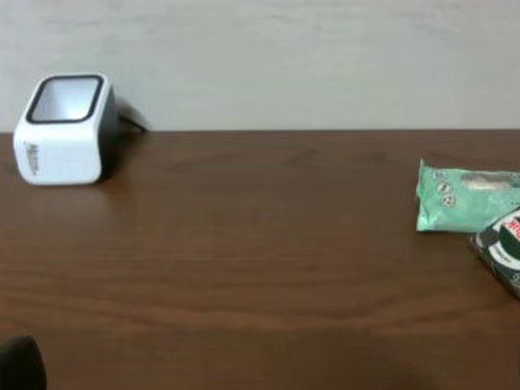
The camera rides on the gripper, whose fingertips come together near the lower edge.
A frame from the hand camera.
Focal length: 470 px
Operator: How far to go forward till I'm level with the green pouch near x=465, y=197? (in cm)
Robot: 30.4 centimeters
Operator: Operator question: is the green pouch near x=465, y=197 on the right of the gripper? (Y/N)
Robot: Y
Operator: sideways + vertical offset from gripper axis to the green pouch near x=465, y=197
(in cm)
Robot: 16.7 centimeters right; 9.6 centimeters down
